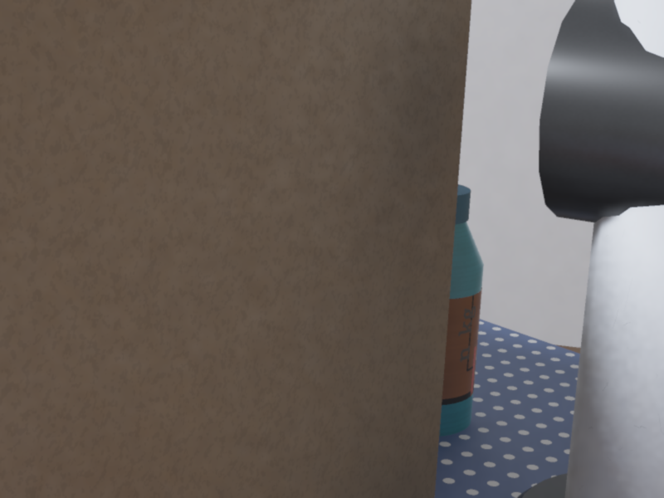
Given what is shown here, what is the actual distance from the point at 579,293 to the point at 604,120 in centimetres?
282.8

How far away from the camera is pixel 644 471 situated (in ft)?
1.215

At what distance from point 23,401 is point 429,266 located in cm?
19.6

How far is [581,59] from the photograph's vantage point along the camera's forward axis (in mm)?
349

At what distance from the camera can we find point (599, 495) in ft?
1.250

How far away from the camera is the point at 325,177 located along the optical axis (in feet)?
1.189

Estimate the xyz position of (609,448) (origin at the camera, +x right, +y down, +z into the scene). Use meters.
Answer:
(0.085, 0.061, 0.376)

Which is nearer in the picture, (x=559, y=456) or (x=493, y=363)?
(x=559, y=456)

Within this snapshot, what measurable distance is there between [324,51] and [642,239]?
0.107 m

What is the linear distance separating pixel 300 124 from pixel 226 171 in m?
0.035

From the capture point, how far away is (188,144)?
11.95 inches

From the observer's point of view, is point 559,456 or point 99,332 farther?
point 559,456

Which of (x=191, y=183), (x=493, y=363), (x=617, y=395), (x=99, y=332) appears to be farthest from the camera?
(x=493, y=363)

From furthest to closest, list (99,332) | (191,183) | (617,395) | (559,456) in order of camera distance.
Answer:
(559,456), (617,395), (191,183), (99,332)

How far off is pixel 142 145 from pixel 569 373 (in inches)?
15.54

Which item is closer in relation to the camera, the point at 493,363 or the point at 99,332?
the point at 99,332

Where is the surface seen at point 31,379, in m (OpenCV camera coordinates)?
(-0.066, 0.029, 0.270)

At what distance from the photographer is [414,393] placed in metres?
0.442

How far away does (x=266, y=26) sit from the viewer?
0.323m

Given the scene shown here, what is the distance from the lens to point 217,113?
1.021ft

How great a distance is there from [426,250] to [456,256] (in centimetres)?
10.5

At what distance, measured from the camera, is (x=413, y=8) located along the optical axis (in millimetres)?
390

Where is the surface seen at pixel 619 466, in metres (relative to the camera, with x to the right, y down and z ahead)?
(0.088, 0.066, 0.375)
